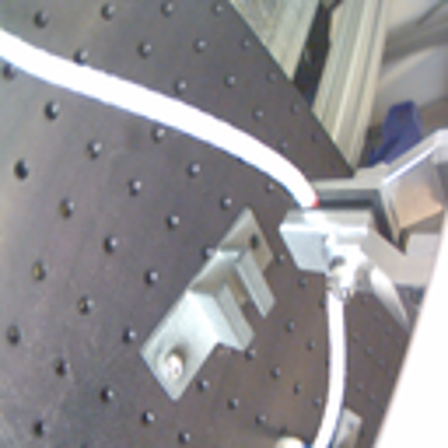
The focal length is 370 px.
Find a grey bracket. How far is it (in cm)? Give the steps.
Location: (208, 316)
Endpoints: (190, 288), (251, 334)
Apparent size = √((251 − 190)² + (334 − 288)²) = 76 px
Real size ≈ 3.6 cm
Distance = focal length × real size ÷ apparent size = 370 × 3.6 ÷ 76 = 17.5 cm
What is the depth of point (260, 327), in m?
0.220
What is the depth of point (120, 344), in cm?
17.0
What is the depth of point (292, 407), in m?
0.235
